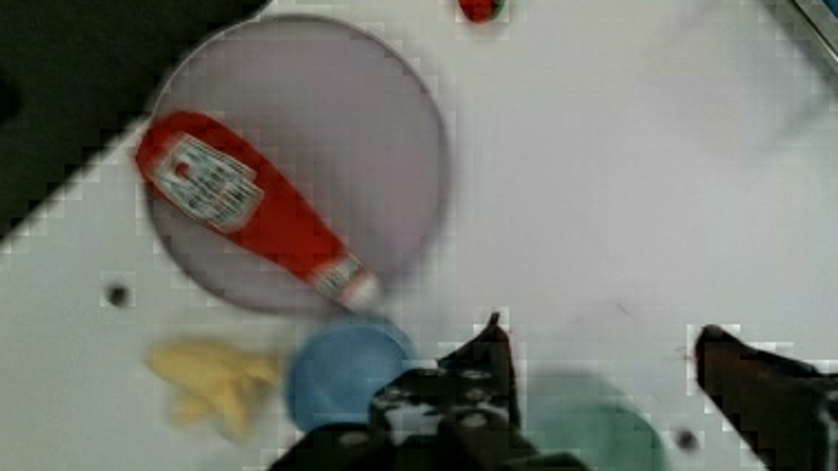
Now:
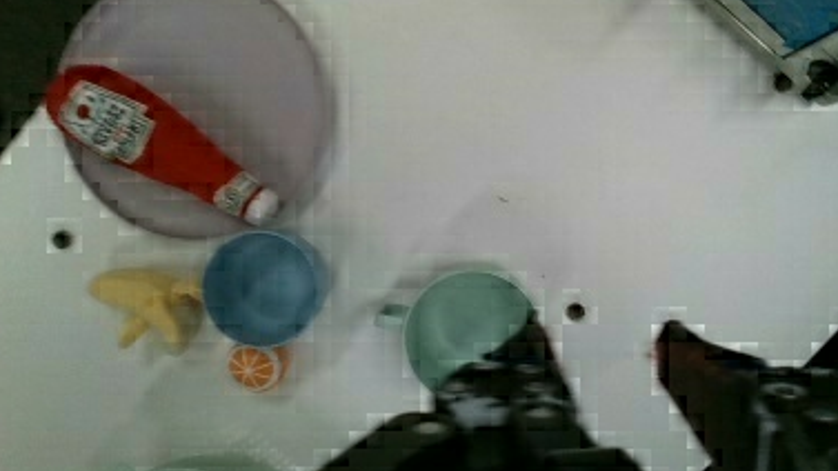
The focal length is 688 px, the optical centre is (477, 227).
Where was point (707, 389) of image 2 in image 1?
on the gripper
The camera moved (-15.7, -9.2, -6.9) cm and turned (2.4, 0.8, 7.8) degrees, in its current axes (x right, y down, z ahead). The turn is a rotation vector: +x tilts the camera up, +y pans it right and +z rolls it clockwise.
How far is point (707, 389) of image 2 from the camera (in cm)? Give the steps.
Match in image 1: it moves with the camera, so can't triangulate
Depth ≈ 14.3 cm
